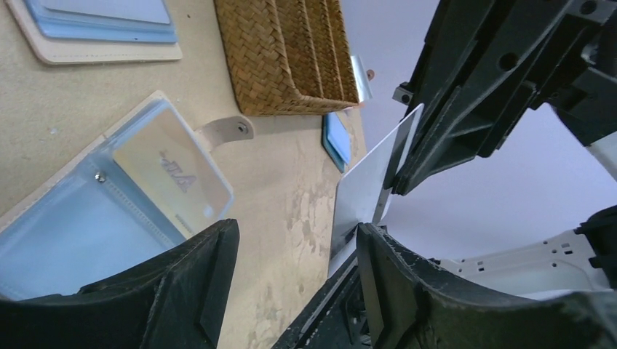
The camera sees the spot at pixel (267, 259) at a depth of 32.3 cm.
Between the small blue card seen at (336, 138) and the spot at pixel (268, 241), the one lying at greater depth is the small blue card seen at (336, 138).
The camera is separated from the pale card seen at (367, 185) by 13.1 cm.
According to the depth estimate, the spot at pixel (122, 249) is 18.5 cm from the camera.
